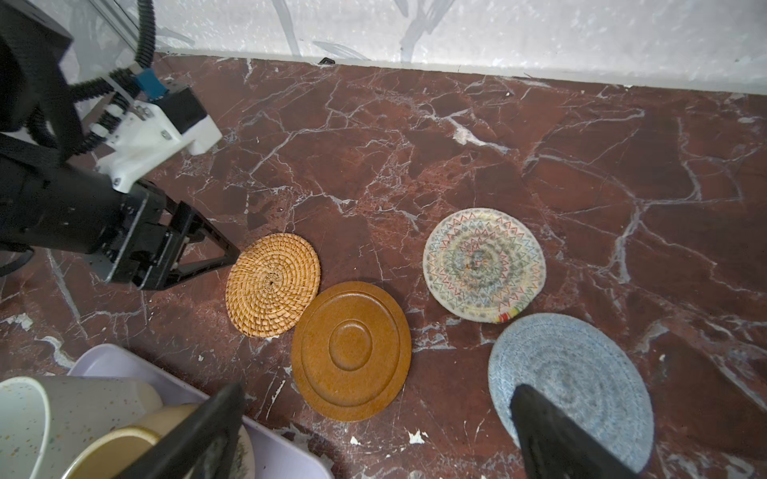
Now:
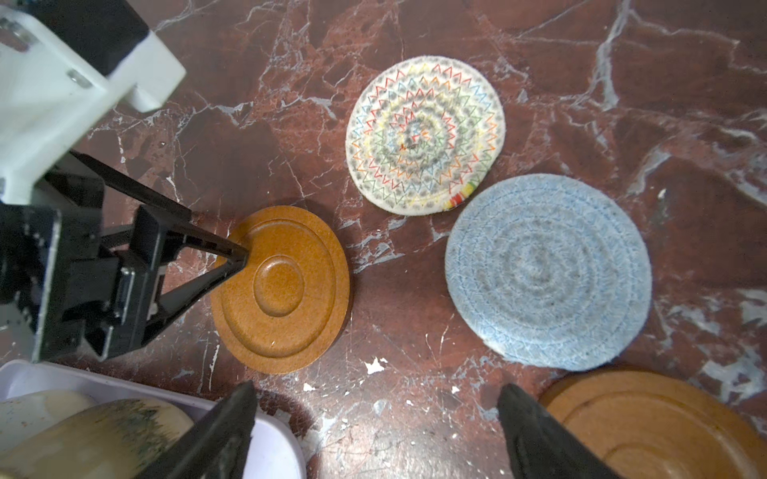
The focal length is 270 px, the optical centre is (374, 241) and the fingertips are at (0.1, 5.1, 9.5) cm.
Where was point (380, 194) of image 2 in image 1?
[445, 296]
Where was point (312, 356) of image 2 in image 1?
[369, 412]
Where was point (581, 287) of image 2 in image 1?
[597, 415]
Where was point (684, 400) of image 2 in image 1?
out of view
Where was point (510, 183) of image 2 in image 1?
[546, 317]
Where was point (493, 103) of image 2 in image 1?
[538, 255]
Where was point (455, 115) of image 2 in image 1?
[509, 255]
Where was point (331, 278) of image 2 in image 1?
[396, 351]
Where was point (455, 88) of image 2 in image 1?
[511, 236]
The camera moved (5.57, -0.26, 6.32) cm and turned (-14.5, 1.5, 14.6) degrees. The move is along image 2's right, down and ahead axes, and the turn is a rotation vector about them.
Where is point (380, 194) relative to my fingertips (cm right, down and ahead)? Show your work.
Match in image 1: (445, 296)
Lens distortion: small
With the camera's turn undone = (445, 296) rotated by (14.5, -1.5, -14.6) degrees = (440, 209)
Shift in x = 440 - 380 = 60 px
Pixels from centre = 440 - 374 = 66 px
Depth = (focal length * move right - pixels from centre * move ahead) / shift = (270 * 5.57 - 66 * 6.32) / 60 = (1503.9 - 417.12) / 60 = 1086.78 / 60 = 18.1 cm
Right of the camera: about 0.4 cm
Down from the camera: about -2.9 cm
Offset = (right, down, depth) - fingertips = (0.4, -2.9, 18.1) - (0.1, 5.1, 9.5) = (0.3, -8.0, 8.6) cm
Between the fingers? no
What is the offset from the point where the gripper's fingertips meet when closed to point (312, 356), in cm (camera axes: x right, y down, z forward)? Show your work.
Match in image 1: (369, 412)
Lens distortion: small
With the camera's turn undone = (369, 412) rotated by (14.5, -1.5, -14.6) degrees = (393, 326)
Shift in x = 393 - 312 = 81 px
Pixels from centre = 393 - 374 = 19 px
Depth = (focal length * move right - pixels from centre * move ahead) / shift = (270 * 5.57 - 19 * 6.32) / 81 = (1503.9 - 120.08) / 81 = 1383.82 / 81 = 17.1 cm
Right of the camera: about -3.9 cm
Down from the camera: about 6.7 cm
Offset = (right, down, depth) - fingertips = (-3.9, 6.7, 17.1) - (0.1, 5.1, 9.5) = (-4.0, 1.6, 7.6) cm
Between the fingers? no
